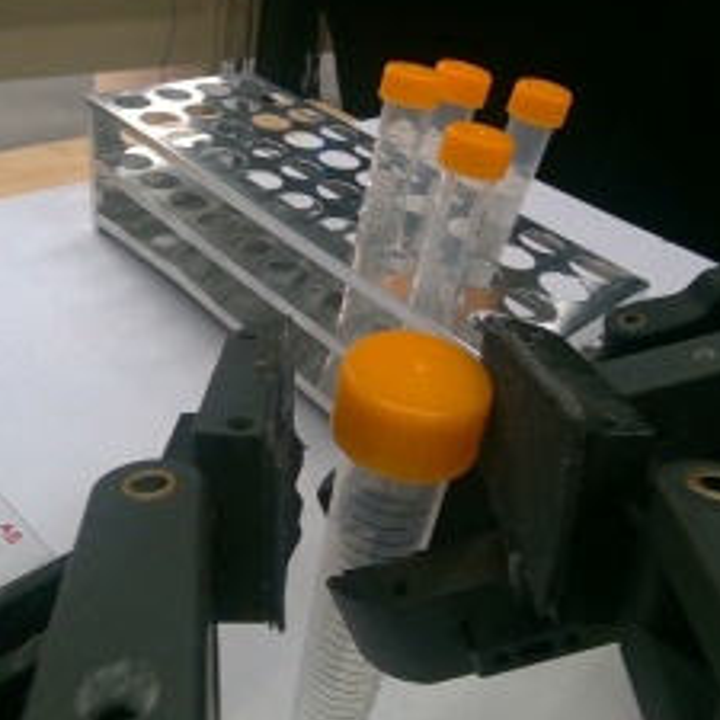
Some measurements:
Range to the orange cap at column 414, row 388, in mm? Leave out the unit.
87
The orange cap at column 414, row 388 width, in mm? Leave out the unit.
19
